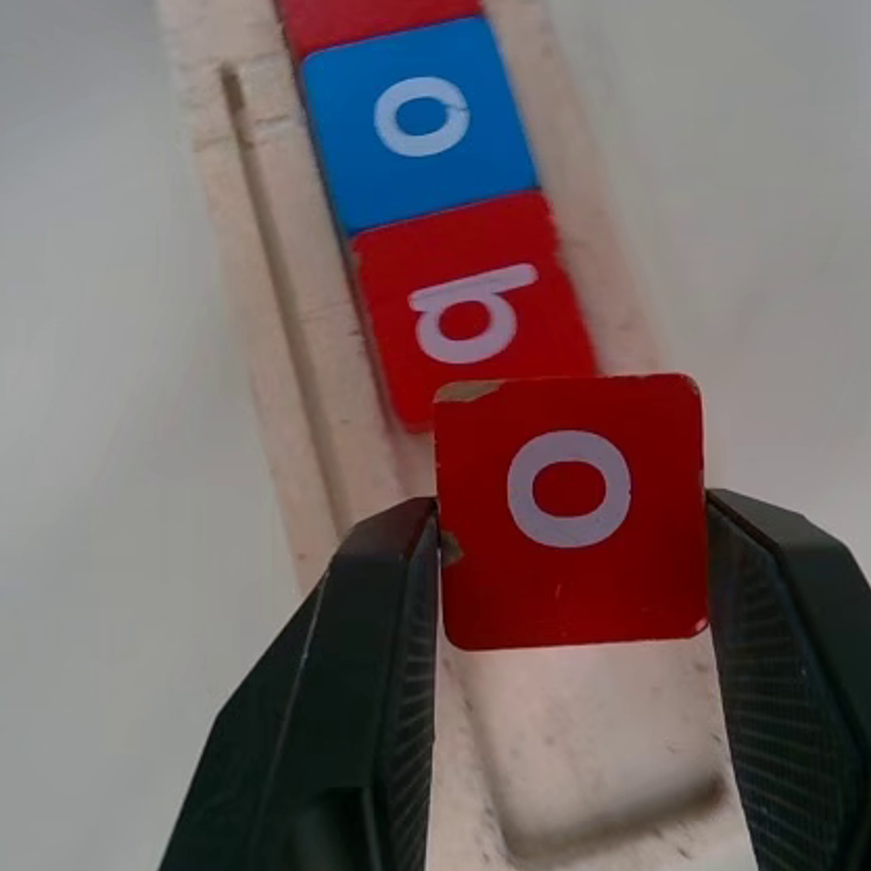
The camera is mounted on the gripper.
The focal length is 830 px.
1. Horizontally speaking, is the blue block @ (412, 109) between the red block @ (571, 479) and the left edge of the image?
1: no
2: yes
2
2. After turning this image a quarter turn clockwise, is the blue block @ (412, 109) below or above the red block @ (571, 479)?
1: below
2: above
2
3. Counting pixel rows from the top of the image, which of the blue block @ (412, 109) or the red block @ (571, 479) has the higher row index?
1: the blue block
2: the red block
2
